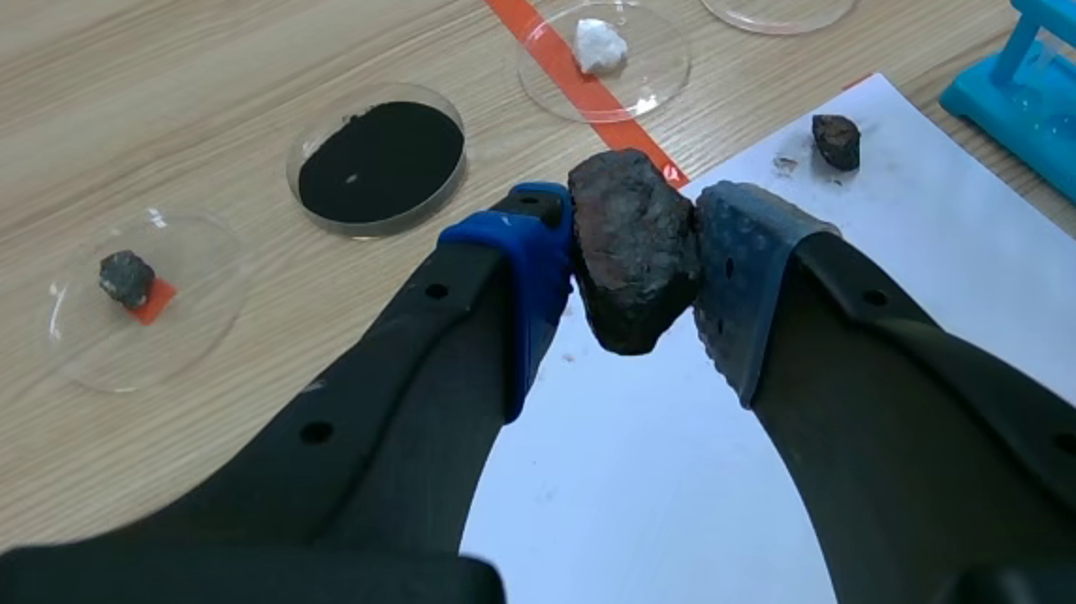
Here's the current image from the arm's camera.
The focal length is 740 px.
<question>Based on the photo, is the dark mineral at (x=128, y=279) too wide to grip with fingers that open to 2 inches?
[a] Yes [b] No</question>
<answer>b</answer>
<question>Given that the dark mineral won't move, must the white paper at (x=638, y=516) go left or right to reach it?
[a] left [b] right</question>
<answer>a</answer>
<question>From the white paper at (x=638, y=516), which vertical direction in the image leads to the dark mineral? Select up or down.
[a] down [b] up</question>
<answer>b</answer>
